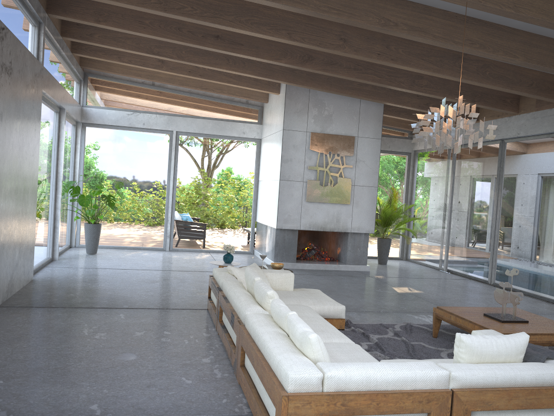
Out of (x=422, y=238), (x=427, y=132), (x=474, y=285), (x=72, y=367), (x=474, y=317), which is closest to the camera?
(x=72, y=367)

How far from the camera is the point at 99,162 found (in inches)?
448

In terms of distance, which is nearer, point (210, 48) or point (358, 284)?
point (210, 48)

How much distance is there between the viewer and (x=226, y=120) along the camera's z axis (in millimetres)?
11907

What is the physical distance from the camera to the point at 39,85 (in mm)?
7188

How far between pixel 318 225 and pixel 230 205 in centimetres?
261

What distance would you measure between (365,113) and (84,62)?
5.77 meters

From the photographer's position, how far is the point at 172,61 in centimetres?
1000

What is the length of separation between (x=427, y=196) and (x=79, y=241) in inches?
312

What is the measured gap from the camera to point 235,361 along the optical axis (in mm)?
4129

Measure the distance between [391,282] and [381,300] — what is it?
73.0 inches

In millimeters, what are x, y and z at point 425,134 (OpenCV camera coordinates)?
(1338, -659, 4715)

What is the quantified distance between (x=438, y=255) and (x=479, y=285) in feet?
6.62

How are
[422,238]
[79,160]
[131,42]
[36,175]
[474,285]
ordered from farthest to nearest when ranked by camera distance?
[422,238], [79,160], [474,285], [131,42], [36,175]

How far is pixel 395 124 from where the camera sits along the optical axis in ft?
40.3

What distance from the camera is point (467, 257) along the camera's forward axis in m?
10.7

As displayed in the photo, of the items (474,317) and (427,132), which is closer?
(427,132)

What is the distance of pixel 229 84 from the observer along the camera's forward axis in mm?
10319

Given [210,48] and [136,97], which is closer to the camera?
[210,48]

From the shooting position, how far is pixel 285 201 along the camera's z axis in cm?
1013

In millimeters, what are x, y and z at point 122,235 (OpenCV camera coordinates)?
(-3400, 612, 11549)

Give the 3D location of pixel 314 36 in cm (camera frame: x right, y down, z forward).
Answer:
(51, -231, 708)

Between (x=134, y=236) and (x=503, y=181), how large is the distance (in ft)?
25.2
